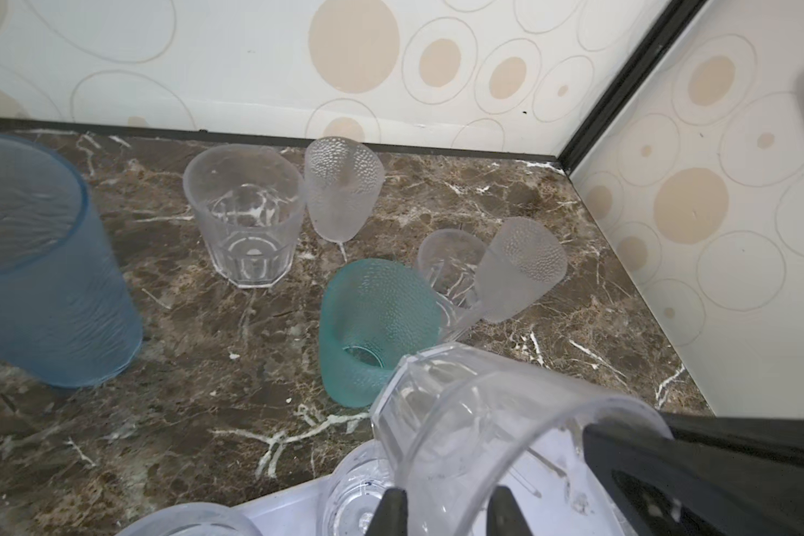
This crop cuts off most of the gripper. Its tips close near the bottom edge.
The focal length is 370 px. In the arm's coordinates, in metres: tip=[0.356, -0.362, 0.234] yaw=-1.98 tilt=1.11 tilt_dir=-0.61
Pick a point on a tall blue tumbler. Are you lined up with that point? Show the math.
Tall blue tumbler: at (27, 290)
Spot straight below the gripper: (442, 514)
Error right in the image ≈ -0.164 m
Error up in the image ≈ 0.089 m
Image right, in the arm's axes = (cos(yaw), sin(yaw)) = (cos(-1.98), sin(-1.98)) = (-0.398, -0.917)
Image up, in the arm's axes = (-sin(yaw), cos(yaw)) = (0.917, -0.398)
Move = error right × image right + error up × image up = -0.164 × (-0.398, -0.917) + 0.089 × (0.917, -0.398) = (0.147, 0.115) m
Target = tip + move = (0.356, -0.362) + (0.147, 0.115) = (0.503, -0.247) m
Length of the move = √(0.147² + 0.115²) = 0.187 m
Lined up (within 0.02 m)? 0.187 ≥ 0.02, so no
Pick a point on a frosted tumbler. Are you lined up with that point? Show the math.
Frosted tumbler: at (266, 186)
Spot straight below the gripper: (442, 514)
Error right in the image ≈ -0.104 m
Error up in the image ≈ 0.259 m
Image right, in the arm's axes = (cos(yaw), sin(yaw)) = (cos(-1.98), sin(-1.98)) = (-0.398, -0.917)
Image up, in the arm's axes = (-sin(yaw), cos(yaw)) = (0.917, -0.398)
Move = error right × image right + error up × image up = -0.104 × (-0.398, -0.917) + 0.259 × (0.917, -0.398) = (0.279, -0.008) m
Target = tip + move = (0.356, -0.362) + (0.279, -0.008) = (0.635, -0.370) m
Length of the move = √(0.279² + (-0.008)²) = 0.279 m
Lined up (within 0.02 m)? 0.279 ≥ 0.02, so no
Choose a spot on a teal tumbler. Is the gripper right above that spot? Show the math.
Teal tumbler: at (364, 295)
Spot straight below the gripper: (442, 514)
Error right in the image ≈ -0.010 m
Error up in the image ≈ 0.145 m
Image right, in the arm's axes = (cos(yaw), sin(yaw)) = (cos(-1.98), sin(-1.98)) = (-0.398, -0.917)
Image up, in the arm's axes = (-sin(yaw), cos(yaw)) = (0.917, -0.398)
Move = error right × image right + error up × image up = -0.010 × (-0.398, -0.917) + 0.145 × (0.917, -0.398) = (0.137, -0.049) m
Target = tip + move = (0.356, -0.362) + (0.137, -0.049) = (0.493, -0.411) m
Length of the move = √(0.137² + (-0.049)²) = 0.145 m
Lined up (within 0.02 m)? 0.145 ≥ 0.02, so no
